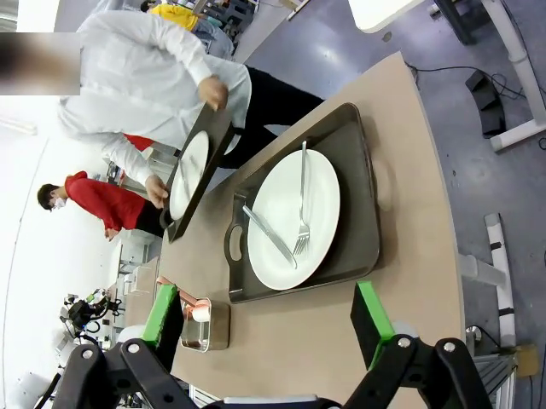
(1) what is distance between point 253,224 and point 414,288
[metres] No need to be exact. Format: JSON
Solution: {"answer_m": 0.38}
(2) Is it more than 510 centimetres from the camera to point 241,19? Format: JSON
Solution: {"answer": false}
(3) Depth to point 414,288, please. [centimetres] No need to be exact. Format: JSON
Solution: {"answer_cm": 34}
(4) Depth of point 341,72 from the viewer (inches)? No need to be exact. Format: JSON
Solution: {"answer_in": 74}
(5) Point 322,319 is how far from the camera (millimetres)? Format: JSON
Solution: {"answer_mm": 451}
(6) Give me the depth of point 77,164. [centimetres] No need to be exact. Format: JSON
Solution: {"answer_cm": 438}
